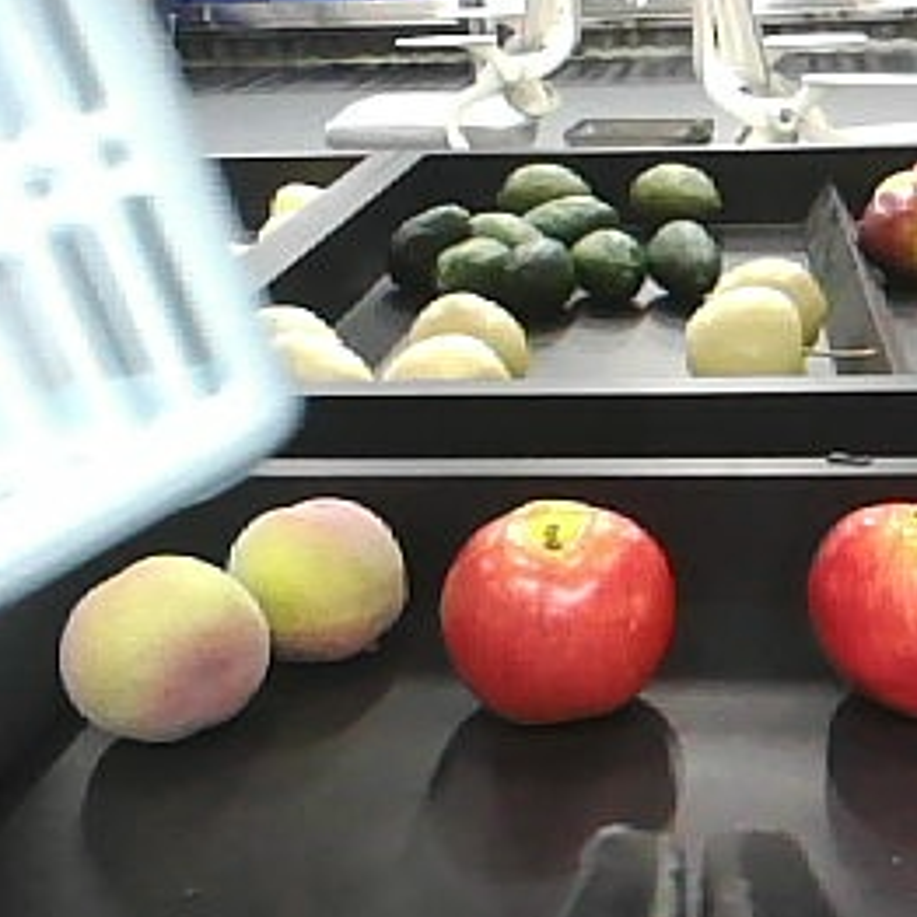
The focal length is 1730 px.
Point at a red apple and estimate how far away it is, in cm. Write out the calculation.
Pixel: (561, 589)
Opposite edges: (442, 612), (673, 612)
Size in pixels = 673 − 442 = 231 px
Actual size ≈ 9.6 cm
Distance from the camera = focal length × actual size / size in pixels = 1730 × 9.6 / 231 = 71.9 cm
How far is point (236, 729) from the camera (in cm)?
74.4
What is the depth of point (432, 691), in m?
0.77
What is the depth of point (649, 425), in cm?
92.3
